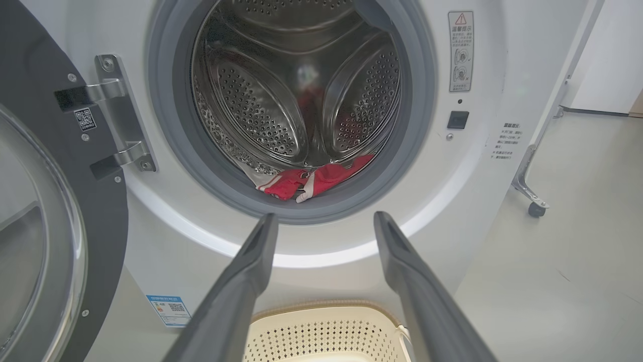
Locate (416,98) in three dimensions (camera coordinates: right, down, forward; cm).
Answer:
(10.8, -10.7, 27.7)

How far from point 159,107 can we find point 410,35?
29.1 cm

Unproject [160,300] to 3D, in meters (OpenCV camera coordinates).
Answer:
(-0.307, 0.207, 0.458)

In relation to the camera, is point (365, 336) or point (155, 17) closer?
point (155, 17)

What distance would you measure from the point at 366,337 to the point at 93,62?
59.1 cm

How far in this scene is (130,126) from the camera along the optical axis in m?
0.296

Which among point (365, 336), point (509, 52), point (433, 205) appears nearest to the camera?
point (509, 52)

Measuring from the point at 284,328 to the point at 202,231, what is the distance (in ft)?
0.779

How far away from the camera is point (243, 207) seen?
1.191 feet

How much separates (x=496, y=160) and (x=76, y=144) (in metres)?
0.472

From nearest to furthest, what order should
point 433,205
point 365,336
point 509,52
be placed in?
point 509,52 < point 433,205 < point 365,336

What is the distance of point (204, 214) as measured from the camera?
14.59 inches

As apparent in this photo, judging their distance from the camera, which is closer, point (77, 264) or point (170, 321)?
point (77, 264)

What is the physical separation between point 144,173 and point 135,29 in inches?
6.93

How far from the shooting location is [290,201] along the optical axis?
0.364 m

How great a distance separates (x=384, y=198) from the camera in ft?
1.144

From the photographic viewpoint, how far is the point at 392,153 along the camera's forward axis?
1.039 feet

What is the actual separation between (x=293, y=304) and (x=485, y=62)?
467 millimetres

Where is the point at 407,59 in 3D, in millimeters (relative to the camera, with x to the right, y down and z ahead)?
(87, -136, 249)

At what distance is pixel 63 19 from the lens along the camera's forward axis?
22.4cm

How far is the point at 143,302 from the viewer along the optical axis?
0.490m

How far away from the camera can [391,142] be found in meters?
0.310
